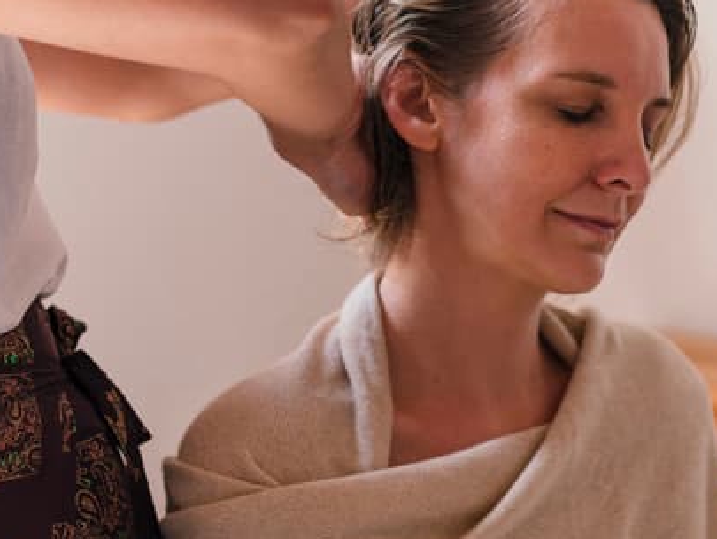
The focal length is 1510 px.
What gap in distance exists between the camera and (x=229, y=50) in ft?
2.80

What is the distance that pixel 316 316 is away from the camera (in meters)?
2.92

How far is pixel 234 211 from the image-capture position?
2.65 m

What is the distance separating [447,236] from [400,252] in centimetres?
6

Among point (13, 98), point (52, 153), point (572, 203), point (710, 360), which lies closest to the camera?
point (13, 98)

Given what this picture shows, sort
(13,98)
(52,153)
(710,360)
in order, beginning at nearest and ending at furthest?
(13,98) < (52,153) < (710,360)

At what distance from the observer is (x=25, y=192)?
1007mm

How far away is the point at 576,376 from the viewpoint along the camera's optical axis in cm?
138

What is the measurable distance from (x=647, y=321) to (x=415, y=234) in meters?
1.60

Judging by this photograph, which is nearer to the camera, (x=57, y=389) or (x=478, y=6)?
(x=57, y=389)

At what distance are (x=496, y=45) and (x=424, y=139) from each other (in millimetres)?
102

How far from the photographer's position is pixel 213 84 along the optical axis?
4.15 ft

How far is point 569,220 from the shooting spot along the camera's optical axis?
4.10ft

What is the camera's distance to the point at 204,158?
2.55 metres

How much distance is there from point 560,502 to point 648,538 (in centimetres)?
11

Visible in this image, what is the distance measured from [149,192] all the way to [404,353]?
1.15 m

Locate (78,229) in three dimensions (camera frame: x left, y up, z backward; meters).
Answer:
(0.43, 0.06, -2.28)

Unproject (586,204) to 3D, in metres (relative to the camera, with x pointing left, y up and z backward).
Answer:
(-0.19, 0.05, -1.24)

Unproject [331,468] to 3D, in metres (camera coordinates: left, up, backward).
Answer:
(0.02, -0.17, -1.27)

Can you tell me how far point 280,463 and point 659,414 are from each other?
370 millimetres

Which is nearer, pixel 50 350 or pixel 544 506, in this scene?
pixel 50 350

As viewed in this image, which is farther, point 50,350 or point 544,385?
point 544,385

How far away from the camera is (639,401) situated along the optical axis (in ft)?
4.59
